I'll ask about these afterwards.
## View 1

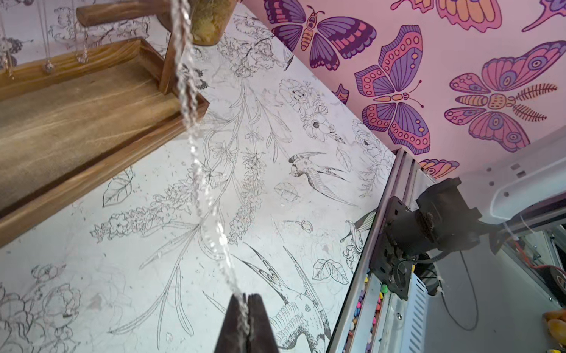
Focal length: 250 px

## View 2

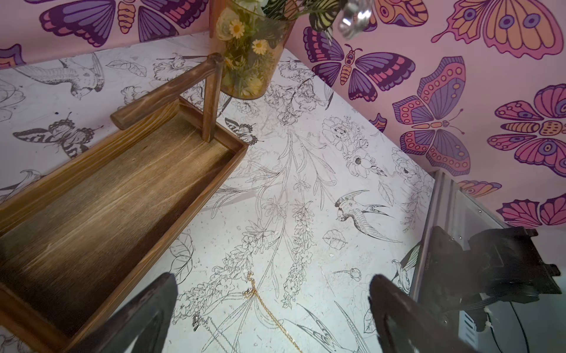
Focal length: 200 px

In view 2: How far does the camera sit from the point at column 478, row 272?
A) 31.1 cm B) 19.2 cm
A) 31.1 cm
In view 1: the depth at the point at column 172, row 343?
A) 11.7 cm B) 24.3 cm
B) 24.3 cm
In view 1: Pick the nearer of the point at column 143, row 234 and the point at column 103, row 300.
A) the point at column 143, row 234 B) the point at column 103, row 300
B) the point at column 103, row 300
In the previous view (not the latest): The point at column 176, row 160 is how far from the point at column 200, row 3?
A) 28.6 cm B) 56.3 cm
A) 28.6 cm
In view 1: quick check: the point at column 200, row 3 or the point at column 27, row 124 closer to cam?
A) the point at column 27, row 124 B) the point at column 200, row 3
A) the point at column 27, row 124
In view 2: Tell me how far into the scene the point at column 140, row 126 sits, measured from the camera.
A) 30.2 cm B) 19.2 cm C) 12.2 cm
A) 30.2 cm
